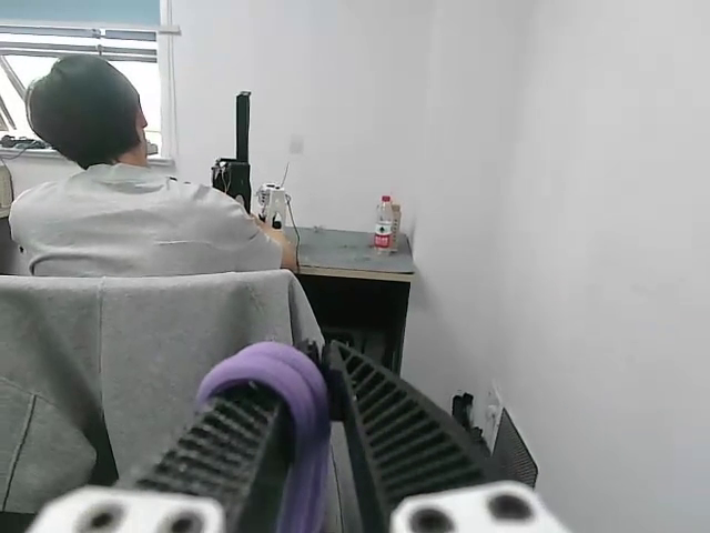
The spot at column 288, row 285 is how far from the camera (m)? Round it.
0.73 metres

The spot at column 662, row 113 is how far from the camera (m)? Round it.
0.78 metres

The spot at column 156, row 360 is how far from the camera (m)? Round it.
0.67 metres

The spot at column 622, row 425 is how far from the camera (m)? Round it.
0.86 metres

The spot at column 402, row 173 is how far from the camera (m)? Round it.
1.88 metres

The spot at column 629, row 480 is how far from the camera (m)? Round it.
0.83 metres

